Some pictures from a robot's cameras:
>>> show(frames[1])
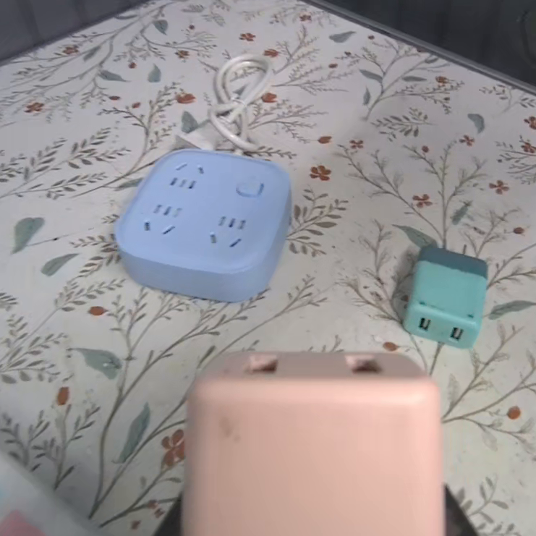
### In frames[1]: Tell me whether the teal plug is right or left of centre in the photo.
Right.

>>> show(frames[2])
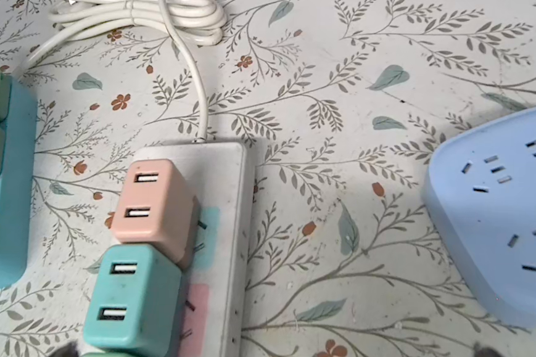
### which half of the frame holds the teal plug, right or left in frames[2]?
Left.

